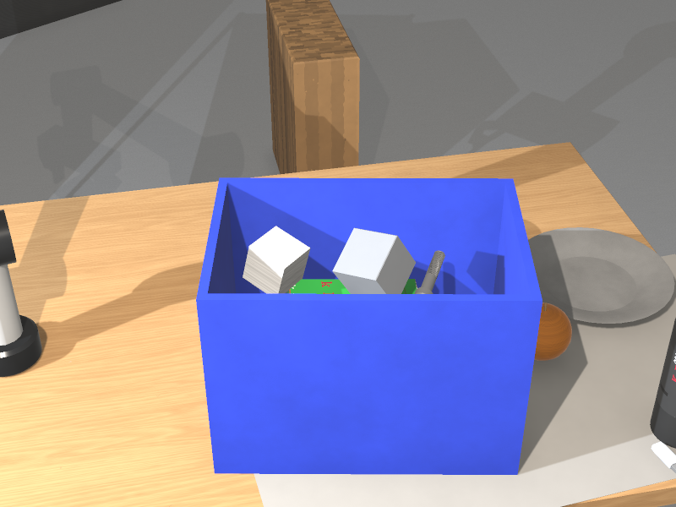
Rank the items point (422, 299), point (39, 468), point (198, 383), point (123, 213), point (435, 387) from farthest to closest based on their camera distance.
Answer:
point (123, 213)
point (198, 383)
point (39, 468)
point (435, 387)
point (422, 299)

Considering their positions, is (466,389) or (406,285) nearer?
(466,389)

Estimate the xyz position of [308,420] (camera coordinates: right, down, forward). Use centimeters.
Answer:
(-2.8, 15.8, 98.6)

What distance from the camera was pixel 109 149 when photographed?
3125 mm

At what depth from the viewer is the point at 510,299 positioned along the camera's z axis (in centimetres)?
90.0

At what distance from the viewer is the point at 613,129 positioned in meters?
3.216

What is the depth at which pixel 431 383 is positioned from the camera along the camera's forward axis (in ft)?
3.138

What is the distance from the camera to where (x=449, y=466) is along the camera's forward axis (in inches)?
40.21

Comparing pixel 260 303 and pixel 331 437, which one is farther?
pixel 331 437

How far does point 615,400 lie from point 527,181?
1.456 ft

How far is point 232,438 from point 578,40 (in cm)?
306.3

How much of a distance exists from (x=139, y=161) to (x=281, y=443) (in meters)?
2.180

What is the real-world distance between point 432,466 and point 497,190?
28.5 cm

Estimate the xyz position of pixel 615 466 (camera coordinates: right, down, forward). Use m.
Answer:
(0.277, 0.212, 1.037)

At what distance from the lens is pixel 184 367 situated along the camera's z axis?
3.798 ft

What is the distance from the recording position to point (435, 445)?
100.5 cm

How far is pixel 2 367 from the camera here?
1.133 m
